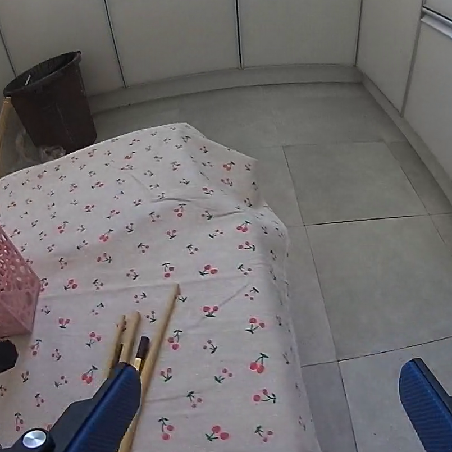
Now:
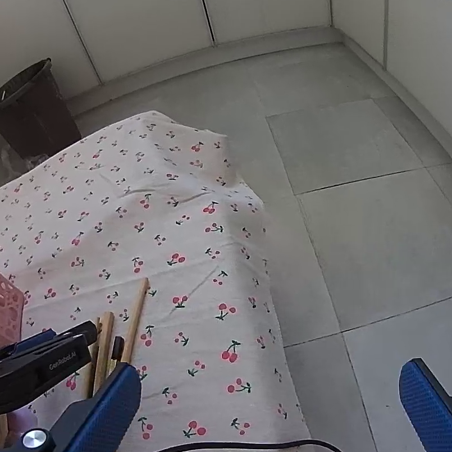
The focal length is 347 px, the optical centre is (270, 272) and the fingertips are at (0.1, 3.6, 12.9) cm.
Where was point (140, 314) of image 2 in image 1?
[168, 318]
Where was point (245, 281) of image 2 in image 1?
[274, 300]
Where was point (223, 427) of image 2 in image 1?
[247, 433]
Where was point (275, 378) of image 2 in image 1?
[296, 392]
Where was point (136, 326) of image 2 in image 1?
[164, 329]
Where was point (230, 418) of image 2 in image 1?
[254, 425]
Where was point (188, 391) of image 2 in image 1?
[214, 397]
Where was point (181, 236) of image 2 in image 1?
[214, 249]
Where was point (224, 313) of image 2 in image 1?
[254, 327]
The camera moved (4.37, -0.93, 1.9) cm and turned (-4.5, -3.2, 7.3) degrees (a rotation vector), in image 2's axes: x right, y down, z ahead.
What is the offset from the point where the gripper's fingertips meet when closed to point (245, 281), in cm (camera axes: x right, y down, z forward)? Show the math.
In image 1: (274, 300)
Lens distortion: small
Corrected for the turn = (274, 300) rotated by (4.5, 3.2, -7.3) degrees = (295, 271)
Parallax in x = 295 - 245 = 50 px
Pixels from centre = 295 - 270 = 25 px
Depth = (focal length * move right - pixels from centre * move ahead) / parallax = (347 * 4.37 - 25 * 1.9) / 50 = (1516.39 - 47.5) / 50 = 1468.89 / 50 = 29.4 cm
Right of the camera = (x - centre x) * depth / focal length = (245 - 270) * 29.4 / 347 = -2.1 cm
Down from the camera = (y - centre y) * depth / focal length = (281 - 272) * 29.4 / 347 = 0.8 cm
Offset = (right, down, depth) - fingertips = (-2.1, 0.8, 29.4) - (0.1, 3.6, 12.9) = (-2.2, -2.8, 16.5) cm
Between the fingers? no
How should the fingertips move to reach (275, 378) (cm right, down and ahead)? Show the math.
In image 1: (296, 392)
Lens distortion: small
Corrected for the turn = (296, 392) rotated by (4.5, 3.2, -7.3) degrees = (328, 358)
Parallax in x = 328 - 275 = 53 px
Pixels from centre = 328 - 270 = 58 px
Depth = (focal length * move right - pixels from centre * move ahead) / parallax = (347 * 4.37 - 58 * 1.9) / 53 = (1516.39 - 110.2) / 53 = 1406.19 / 53 = 26.5 cm
Right of the camera ≈ 0.4 cm
Down from the camera ≈ 8.4 cm
Offset = (right, down, depth) - fingertips = (0.4, 8.4, 26.5) - (0.1, 3.6, 12.9) = (0.3, 4.8, 13.6) cm
Between the fingers? no
